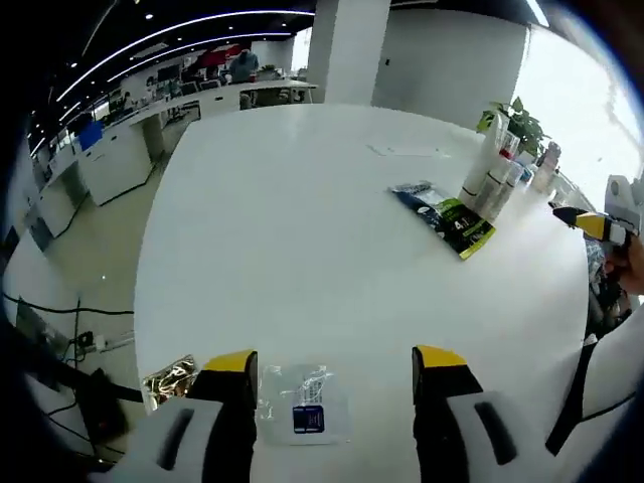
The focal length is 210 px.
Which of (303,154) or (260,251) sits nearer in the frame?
(260,251)

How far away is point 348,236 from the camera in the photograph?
236mm

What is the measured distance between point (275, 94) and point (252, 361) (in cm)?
338.0

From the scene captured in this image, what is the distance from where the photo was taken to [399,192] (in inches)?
12.05

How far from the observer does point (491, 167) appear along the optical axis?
0.24m

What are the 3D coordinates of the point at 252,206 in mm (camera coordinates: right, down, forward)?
(-102, -62, 255)

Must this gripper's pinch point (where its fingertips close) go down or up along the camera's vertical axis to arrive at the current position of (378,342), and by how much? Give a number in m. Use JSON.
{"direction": "down", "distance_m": 0.021}

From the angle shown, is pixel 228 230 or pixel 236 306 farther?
pixel 228 230

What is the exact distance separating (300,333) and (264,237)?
11.2 centimetres

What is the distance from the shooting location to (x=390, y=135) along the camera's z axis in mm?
525

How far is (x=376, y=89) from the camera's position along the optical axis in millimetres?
2701

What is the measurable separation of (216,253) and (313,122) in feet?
1.67

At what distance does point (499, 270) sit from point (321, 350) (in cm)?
25.9

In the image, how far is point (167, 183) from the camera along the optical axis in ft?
0.94

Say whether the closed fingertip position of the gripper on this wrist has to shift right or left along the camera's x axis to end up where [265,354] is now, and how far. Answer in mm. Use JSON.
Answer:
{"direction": "left", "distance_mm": 48}

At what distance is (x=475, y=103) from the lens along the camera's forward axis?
62.53 inches

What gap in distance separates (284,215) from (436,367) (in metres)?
0.22

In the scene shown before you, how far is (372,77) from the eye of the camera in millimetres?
2007

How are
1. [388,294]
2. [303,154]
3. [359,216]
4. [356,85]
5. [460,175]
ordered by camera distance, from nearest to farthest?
[388,294]
[359,216]
[303,154]
[460,175]
[356,85]

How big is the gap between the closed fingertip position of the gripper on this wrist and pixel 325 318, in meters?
0.05

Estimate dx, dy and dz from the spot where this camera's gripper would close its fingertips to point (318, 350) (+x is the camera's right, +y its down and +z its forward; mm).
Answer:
(-8, 23, 29)

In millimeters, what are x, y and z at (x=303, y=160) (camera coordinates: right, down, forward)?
(-50, -168, 349)

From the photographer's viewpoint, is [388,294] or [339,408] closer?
[339,408]

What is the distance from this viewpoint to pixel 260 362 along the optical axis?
0.14 metres

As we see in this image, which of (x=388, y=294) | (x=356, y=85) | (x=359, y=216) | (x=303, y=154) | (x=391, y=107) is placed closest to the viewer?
(x=388, y=294)

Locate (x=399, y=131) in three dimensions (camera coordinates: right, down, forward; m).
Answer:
(0.222, -0.402, 0.582)

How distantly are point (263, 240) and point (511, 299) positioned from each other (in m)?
0.32
